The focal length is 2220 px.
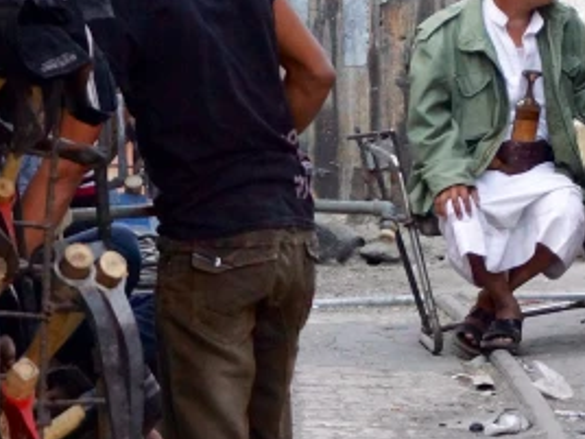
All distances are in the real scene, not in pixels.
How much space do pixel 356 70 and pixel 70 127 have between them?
38.0 ft

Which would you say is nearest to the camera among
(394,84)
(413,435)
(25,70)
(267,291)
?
(25,70)

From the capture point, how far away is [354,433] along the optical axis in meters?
8.68

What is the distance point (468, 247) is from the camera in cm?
977

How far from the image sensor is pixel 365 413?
9090mm

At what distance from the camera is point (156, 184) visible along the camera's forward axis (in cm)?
499

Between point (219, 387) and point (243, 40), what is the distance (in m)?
0.77

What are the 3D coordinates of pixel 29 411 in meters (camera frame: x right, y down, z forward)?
(-0.50, 0.36, 4.20)

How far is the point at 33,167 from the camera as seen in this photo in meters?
4.98

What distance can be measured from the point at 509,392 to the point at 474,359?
2.77ft

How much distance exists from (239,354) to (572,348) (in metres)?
5.55

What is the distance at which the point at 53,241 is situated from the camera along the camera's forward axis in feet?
14.7

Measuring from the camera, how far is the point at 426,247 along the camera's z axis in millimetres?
15273

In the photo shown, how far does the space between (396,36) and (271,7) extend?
1116 cm

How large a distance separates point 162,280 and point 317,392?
15.3 ft

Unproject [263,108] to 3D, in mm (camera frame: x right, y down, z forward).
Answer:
(-66, -249, 4965)

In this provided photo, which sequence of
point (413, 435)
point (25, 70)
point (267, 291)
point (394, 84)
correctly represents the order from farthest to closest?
point (394, 84) → point (413, 435) → point (267, 291) → point (25, 70)

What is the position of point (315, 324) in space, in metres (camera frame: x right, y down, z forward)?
(0.12, 0.56, 11.77)

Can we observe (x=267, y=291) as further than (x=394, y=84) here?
No

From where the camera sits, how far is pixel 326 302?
12502 mm

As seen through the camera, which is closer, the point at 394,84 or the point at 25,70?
the point at 25,70

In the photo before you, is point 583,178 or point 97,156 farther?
point 583,178

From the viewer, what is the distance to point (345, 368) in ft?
33.5
